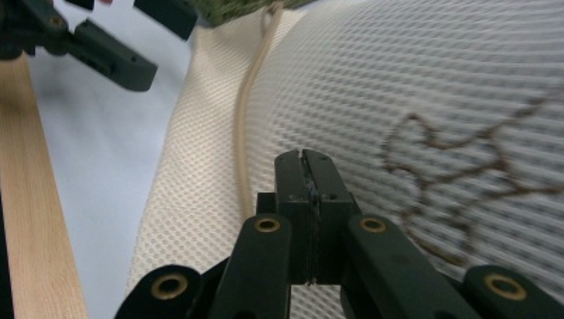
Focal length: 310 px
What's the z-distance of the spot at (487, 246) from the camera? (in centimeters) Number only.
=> 9.6
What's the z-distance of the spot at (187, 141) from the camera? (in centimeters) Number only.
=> 20.4
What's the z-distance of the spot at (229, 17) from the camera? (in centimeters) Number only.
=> 25.8
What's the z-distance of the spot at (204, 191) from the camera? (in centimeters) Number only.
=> 18.4
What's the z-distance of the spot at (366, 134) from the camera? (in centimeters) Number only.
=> 12.4
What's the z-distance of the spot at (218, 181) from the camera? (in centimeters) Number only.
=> 18.8
